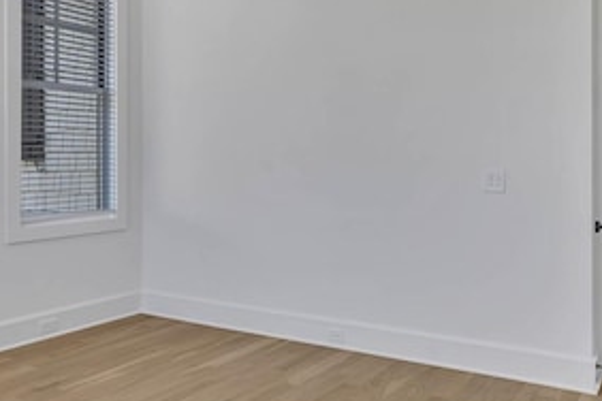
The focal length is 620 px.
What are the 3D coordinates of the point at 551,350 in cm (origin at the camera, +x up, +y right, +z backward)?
(-79, 132, -307)

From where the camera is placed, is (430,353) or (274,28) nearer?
(430,353)

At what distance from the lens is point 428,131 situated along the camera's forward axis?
3.49 metres

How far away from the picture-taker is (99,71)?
483 centimetres

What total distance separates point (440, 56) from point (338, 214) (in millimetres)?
1179

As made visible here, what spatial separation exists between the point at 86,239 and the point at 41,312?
558 mm

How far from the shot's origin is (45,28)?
175 inches

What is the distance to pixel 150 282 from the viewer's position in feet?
16.5

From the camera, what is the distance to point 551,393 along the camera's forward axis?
2.97 m

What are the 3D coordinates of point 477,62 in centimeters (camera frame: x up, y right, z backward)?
(77, 99, -327)

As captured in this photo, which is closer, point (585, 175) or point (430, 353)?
point (585, 175)

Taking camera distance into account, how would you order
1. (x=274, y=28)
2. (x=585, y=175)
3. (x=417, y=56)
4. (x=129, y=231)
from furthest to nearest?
(x=129, y=231) > (x=274, y=28) > (x=417, y=56) > (x=585, y=175)

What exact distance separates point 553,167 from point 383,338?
146 centimetres

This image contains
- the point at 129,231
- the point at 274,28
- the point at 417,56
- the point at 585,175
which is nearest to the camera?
the point at 585,175

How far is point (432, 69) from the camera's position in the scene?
3.45 m

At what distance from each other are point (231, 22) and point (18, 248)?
2015mm

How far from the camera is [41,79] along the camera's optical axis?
445 centimetres

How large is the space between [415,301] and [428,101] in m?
1.18

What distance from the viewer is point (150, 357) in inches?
156

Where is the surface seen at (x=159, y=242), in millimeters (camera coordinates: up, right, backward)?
(-305, -1025, -4949)

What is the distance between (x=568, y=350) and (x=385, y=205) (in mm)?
1324

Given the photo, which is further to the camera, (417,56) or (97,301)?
(97,301)

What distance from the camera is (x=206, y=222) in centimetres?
463
